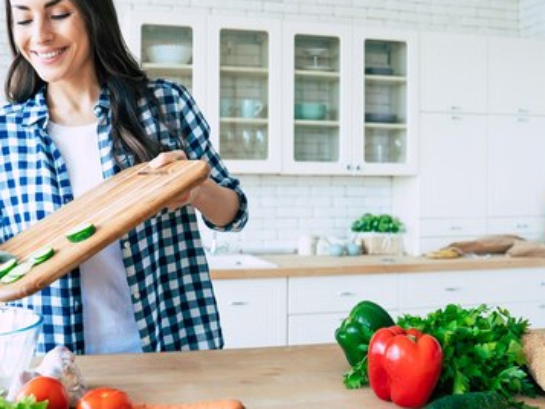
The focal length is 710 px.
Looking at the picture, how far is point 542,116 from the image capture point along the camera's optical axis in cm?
488

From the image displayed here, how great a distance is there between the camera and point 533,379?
4.85ft

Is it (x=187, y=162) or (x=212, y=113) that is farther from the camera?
(x=212, y=113)

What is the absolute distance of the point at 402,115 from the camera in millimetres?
4555

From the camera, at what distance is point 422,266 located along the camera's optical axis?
4.15m

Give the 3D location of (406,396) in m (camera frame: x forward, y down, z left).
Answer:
(1.33, 0.35, -0.25)

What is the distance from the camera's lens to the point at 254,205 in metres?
4.56

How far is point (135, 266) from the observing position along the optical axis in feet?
5.67

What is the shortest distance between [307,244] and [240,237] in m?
0.43

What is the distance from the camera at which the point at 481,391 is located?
1385mm

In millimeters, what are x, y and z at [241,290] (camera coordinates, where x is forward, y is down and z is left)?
(3761, 459, 164)

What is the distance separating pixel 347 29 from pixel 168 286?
2.95 m

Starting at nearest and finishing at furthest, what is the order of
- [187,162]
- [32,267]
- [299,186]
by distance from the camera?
[32,267]
[187,162]
[299,186]

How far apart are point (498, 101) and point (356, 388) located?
368cm

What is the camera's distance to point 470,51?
4.65 meters

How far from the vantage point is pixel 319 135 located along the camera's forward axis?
174 inches

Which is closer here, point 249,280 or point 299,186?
point 249,280

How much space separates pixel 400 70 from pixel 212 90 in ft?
4.10

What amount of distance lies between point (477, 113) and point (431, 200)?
25.4 inches

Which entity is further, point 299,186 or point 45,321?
point 299,186

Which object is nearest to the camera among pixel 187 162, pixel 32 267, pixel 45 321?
pixel 32 267

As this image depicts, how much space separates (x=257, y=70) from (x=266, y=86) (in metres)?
0.11

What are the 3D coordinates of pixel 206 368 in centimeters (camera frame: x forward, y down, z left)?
(156, 36, 15)
